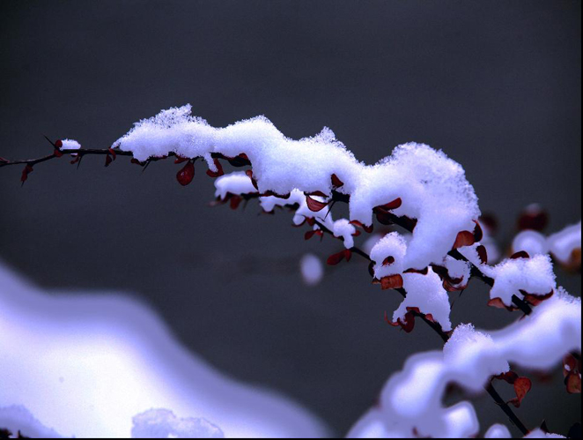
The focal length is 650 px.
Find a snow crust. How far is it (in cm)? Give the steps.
Pixel: (316, 171)
Edge pixels: (136, 123), (477, 213)
Apparent size = sqrt((477 - 136)**2 + (213 - 123)**2) = 353 px
Actual size ~ 16.7 cm
Depth = focal length * actual size / apparent size = 650 * 16.7 / 353 = 30.8 cm
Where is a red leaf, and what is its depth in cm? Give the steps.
Pixel: (518, 386)
Edge pixels: (508, 371), (523, 398)
Apparent size = sqrt((523 - 508)**2 + (398 - 371)**2) = 31 px
Actual size ~ 1.5 cm
Depth = focal length * actual size / apparent size = 650 * 1.5 / 31 = 31.5 cm
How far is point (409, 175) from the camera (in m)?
0.307
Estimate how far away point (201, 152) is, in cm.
32.6
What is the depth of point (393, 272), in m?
0.317
